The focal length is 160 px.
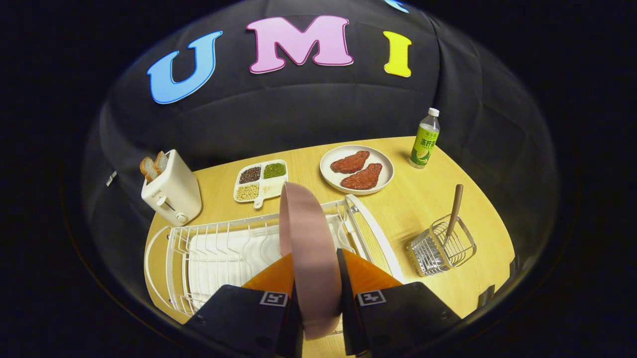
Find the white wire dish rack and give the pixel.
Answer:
(219, 248)

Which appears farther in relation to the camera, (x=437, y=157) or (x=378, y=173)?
(x=437, y=157)

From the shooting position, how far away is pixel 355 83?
46.0 centimetres

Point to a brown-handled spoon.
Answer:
(454, 211)

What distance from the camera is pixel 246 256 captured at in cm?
27.6

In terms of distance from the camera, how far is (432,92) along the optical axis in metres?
0.559

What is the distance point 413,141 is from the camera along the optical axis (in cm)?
52.8

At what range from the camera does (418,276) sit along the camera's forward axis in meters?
0.221

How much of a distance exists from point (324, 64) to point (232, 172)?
51.0cm

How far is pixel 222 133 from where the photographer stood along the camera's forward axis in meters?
0.462

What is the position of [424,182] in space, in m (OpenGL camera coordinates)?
(0.281, 0.011, -0.386)

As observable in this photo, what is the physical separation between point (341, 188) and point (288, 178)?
0.506 ft

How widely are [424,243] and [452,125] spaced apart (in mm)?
839

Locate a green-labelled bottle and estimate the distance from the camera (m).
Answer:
[425,139], 0.357 m

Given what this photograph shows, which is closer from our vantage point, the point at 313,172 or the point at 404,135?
the point at 313,172

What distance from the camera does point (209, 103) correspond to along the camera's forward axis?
14.39 inches

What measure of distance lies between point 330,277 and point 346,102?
59.0 centimetres

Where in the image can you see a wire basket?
(440,248)

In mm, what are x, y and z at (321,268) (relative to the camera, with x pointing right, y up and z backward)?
(0, -62, -94)

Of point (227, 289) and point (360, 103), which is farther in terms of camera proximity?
point (360, 103)

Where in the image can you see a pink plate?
[308, 248]

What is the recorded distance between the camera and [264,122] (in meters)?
0.486
